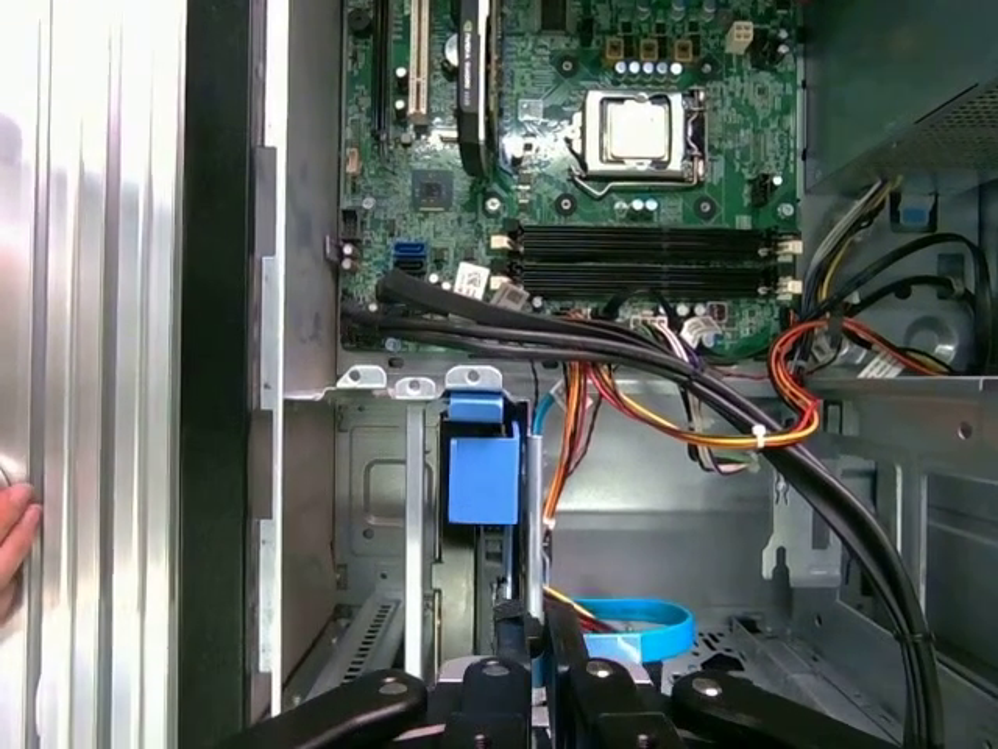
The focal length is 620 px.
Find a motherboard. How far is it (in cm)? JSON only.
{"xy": [552, 155], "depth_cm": 32.7}
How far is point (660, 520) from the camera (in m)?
0.34
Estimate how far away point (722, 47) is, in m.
0.33
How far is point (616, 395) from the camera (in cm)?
26.6
